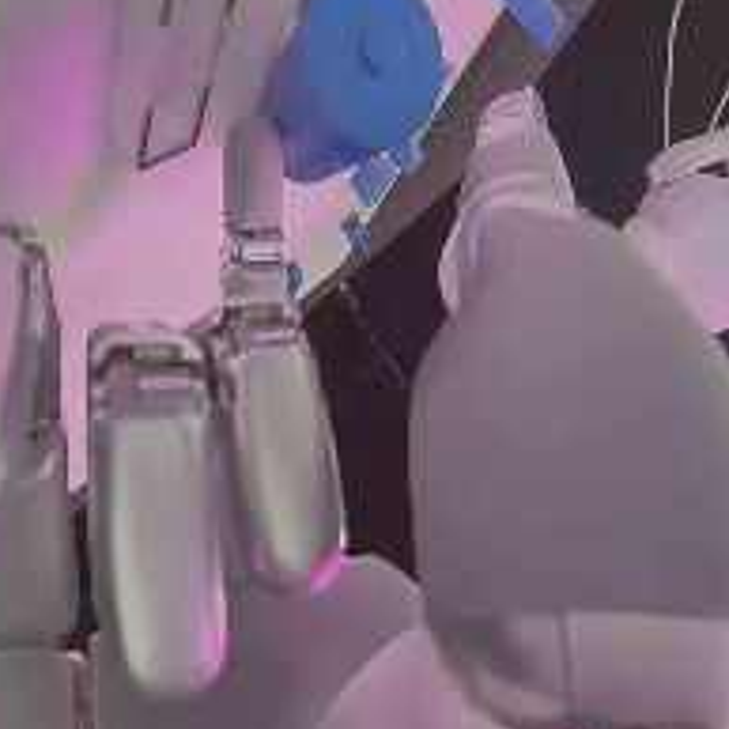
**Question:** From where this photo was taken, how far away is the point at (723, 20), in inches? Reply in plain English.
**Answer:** The distance between the lens and the point at (723, 20) is 20.8 in.

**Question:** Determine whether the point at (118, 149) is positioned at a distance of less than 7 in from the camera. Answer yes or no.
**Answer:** Yes

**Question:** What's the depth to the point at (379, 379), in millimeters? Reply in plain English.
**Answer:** The point at (379, 379) appears at a camera distance of 1097 mm.

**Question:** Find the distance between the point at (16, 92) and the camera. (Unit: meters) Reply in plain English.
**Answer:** From the lens, the point at (16, 92) is about 0.081 m away.

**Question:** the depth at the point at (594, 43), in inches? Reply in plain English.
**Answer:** Seen from the camera, the point at (594, 43) lies at a depth of 24.7 in.

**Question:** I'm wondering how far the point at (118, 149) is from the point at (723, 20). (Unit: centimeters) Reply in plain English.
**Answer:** The estimated distance from the point at (118, 149) to the point at (723, 20) is 76.2 cm.

